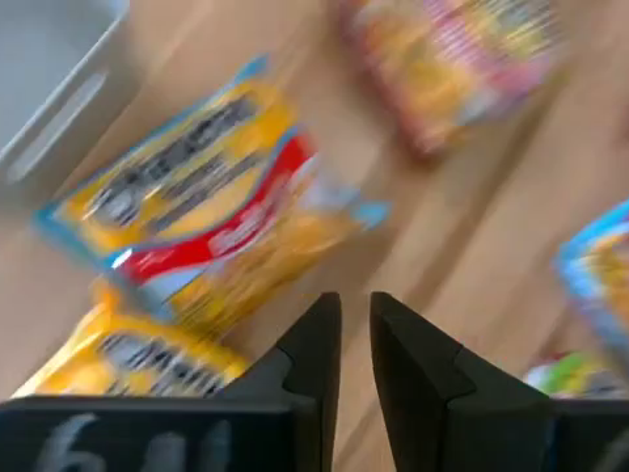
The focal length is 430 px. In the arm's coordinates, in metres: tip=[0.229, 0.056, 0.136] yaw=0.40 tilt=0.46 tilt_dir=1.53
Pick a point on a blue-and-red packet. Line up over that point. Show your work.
Blue-and-red packet: pixel (207, 197)
Going straight down, the gripper lands at: (287, 287)
Error right in the image ≈ -0.046 m
Error up in the image ≈ 0.046 m
Image right, in the arm's axes = (cos(yaw), sin(yaw)) = (cos(0.40), sin(0.40)) = (0.921, 0.389)
Image up, in the arm's axes = (-sin(yaw), cos(yaw)) = (-0.389, 0.921)
Move = error right × image right + error up × image up = -0.046 × (0.921, 0.389) + 0.046 × (-0.389, 0.921) = (-0.060, 0.024) m
Goal = tip + move = (0.229, 0.056) + (-0.060, 0.024) = (0.169, 0.080) m
Length of the move = √((-0.060)² + 0.024²) = 0.065 m
Already lined up (within 0.02 m)? 0.065 ≥ 0.02, so no
